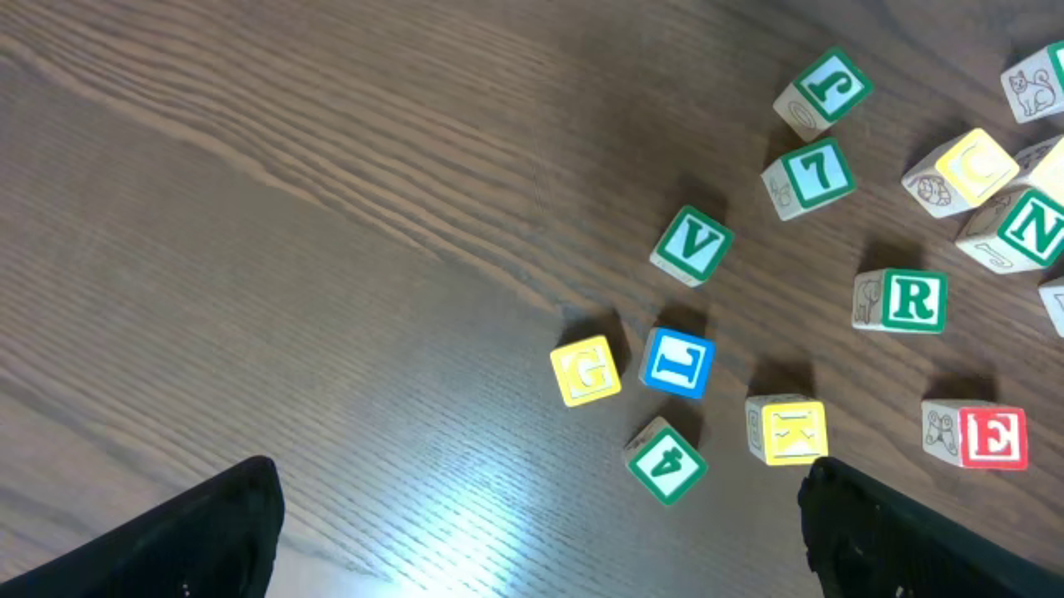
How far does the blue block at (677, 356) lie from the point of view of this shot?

27.2 centimetres

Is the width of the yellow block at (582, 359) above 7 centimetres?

No

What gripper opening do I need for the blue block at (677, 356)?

3.2 centimetres

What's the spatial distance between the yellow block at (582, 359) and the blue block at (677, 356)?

4.8 centimetres

